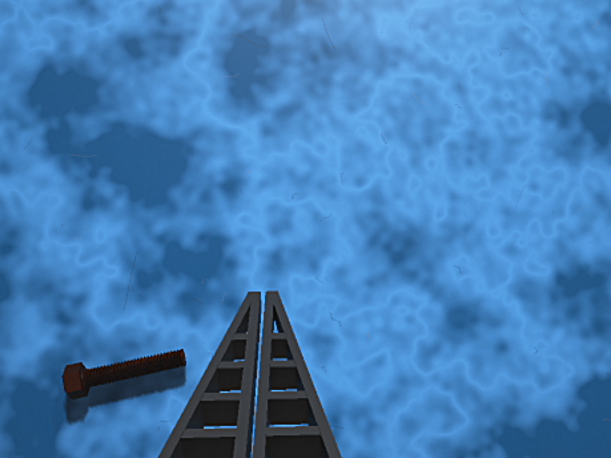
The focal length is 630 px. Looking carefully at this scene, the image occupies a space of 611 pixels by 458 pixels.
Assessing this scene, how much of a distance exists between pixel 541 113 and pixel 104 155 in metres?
0.15

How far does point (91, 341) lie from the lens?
7.94 inches

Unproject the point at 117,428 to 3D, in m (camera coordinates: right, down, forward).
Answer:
(-0.059, 0.063, 0.198)

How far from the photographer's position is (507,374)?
207 millimetres

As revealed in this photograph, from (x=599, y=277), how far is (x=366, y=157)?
90 mm

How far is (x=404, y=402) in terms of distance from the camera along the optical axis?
8.04 inches

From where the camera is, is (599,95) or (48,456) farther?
(599,95)

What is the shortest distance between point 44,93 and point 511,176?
160mm

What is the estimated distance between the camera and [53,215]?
20.7 centimetres

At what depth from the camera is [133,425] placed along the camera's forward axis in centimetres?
19.9

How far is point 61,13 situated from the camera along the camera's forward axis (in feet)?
0.71

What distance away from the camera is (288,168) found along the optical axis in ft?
0.70

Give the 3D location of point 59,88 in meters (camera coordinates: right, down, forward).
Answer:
(-0.082, -0.047, 0.213)

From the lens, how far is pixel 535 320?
0.690 ft

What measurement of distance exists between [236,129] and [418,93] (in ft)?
0.21
